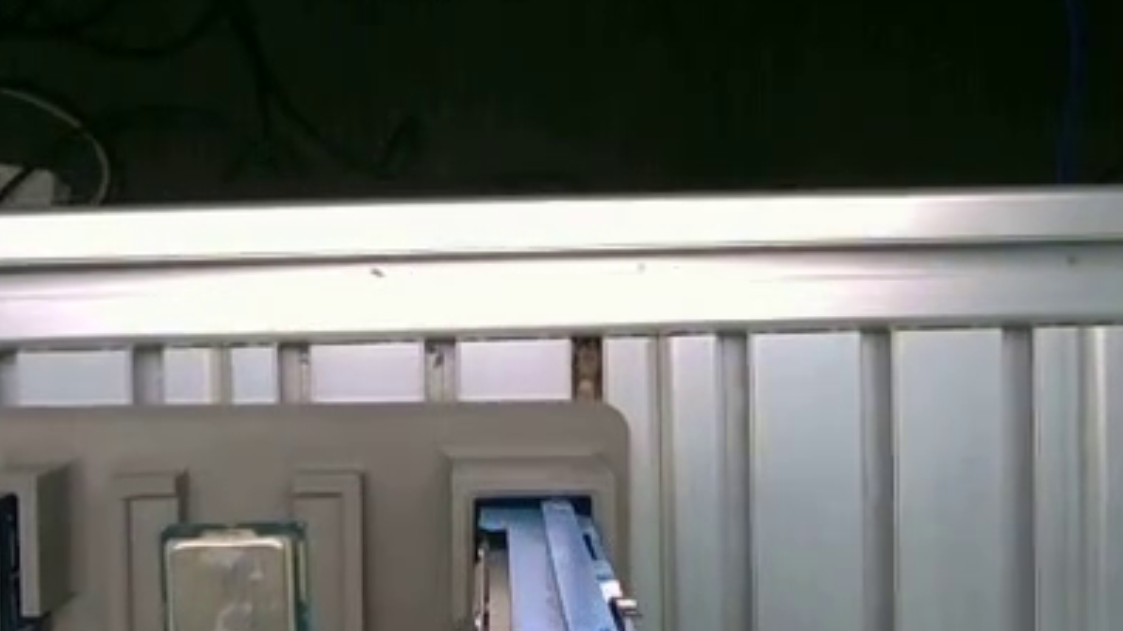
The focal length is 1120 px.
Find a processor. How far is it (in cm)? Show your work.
Position in the image: (233, 595)
Edges: (162, 597), (303, 593)
Size in pixels = √((303 − 162)² + (597 − 593)²) = 141 px
True size ≈ 3.6 cm
Distance = focal length × true size ÷ size in pixels = 1120 × 3.6 ÷ 141 = 28.6 cm
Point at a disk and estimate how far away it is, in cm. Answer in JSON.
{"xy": [547, 592], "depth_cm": 19.4}
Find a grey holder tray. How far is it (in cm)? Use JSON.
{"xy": [417, 462], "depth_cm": 30.0}
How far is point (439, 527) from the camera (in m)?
0.30
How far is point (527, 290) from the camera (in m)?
0.31
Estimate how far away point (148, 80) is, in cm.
113.8
